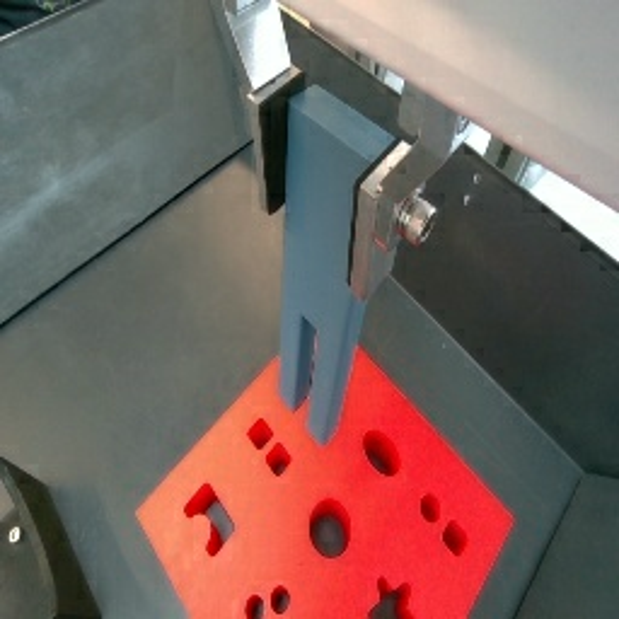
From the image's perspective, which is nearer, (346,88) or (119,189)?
(346,88)

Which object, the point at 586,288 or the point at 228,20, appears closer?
the point at 228,20

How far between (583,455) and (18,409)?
59.3cm

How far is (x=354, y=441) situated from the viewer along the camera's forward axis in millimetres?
344

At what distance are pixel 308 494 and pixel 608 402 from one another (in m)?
0.28

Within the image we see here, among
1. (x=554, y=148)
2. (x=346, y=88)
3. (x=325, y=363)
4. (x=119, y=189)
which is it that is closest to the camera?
(x=554, y=148)

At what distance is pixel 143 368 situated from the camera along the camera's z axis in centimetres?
42.6

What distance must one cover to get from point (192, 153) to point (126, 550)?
1.284 feet

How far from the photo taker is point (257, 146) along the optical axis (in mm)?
135

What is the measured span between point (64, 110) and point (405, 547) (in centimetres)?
53.0

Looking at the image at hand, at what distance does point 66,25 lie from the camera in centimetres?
45.9

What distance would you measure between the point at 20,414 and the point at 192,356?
0.604 ft

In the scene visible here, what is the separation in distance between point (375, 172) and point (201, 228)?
0.44m

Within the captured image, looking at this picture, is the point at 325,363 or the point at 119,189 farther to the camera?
the point at 119,189

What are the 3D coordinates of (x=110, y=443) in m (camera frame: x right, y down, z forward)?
(-0.200, 0.105, 0.389)

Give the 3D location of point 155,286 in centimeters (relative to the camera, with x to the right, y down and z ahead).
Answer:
(-18.5, -2.2, 47.4)

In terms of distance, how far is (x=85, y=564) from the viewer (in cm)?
34.2

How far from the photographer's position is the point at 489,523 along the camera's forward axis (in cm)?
31.6

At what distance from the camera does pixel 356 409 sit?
35.7cm

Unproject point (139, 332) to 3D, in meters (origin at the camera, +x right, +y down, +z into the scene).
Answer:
(-0.194, 0.021, 0.445)

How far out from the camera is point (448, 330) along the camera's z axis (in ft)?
1.48

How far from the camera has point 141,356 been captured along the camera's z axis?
17.00 inches

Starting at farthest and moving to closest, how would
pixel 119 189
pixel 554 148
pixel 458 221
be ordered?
pixel 119 189, pixel 458 221, pixel 554 148
